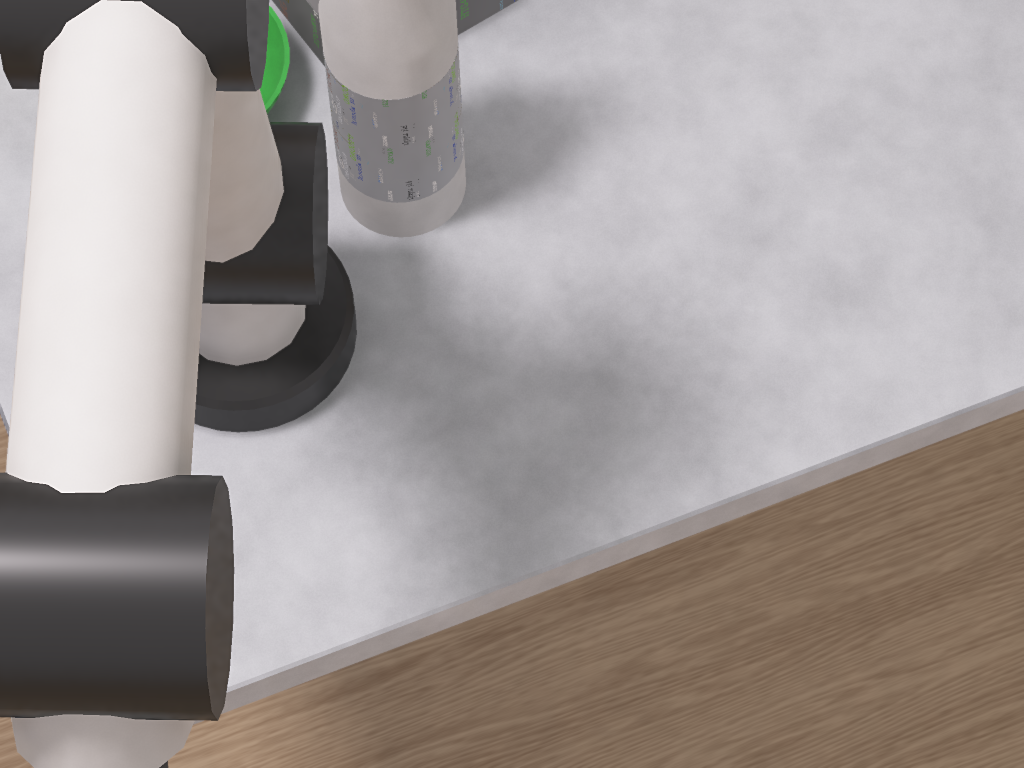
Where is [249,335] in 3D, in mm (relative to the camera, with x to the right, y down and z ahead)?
(-148, -27, 1784)

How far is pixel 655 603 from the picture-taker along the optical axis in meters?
2.671

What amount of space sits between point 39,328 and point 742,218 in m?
0.675

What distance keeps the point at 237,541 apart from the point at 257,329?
122 mm

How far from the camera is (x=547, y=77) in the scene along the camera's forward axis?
1942 millimetres

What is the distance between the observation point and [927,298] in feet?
6.116

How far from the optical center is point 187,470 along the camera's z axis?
131.5 cm

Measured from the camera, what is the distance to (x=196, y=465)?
1.821 m

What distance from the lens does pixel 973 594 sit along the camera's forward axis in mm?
2670

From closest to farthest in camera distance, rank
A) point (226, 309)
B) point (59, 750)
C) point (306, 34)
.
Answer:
point (59, 750) < point (226, 309) < point (306, 34)

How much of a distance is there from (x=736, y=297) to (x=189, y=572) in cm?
68.1

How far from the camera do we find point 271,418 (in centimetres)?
181.7

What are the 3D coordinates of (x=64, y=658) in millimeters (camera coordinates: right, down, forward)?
(-178, 109, 1256)

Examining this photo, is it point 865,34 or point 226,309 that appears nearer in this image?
point 226,309

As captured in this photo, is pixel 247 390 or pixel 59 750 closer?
pixel 59 750

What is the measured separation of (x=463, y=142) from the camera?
186.3 centimetres

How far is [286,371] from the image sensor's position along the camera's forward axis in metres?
1.809

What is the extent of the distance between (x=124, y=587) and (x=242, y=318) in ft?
1.734

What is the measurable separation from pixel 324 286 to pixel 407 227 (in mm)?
75

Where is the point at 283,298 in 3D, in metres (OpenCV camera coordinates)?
(-0.124, -0.047, 1.722)

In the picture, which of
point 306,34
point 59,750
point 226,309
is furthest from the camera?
point 306,34

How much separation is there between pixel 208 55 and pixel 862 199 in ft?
2.064
